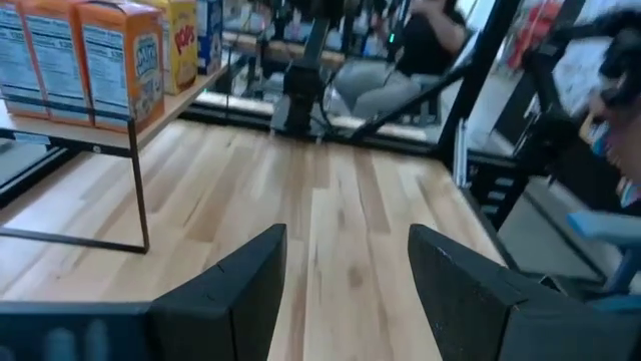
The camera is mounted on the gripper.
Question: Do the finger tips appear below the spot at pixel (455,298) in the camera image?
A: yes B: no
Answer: B

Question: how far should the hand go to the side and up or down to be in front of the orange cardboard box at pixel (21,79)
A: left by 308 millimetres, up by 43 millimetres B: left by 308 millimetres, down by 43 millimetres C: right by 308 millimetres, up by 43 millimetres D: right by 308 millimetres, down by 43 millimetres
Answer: A

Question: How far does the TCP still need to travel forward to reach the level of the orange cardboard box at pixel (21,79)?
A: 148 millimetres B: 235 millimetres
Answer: B

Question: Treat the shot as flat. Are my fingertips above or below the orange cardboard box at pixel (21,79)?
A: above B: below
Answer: B

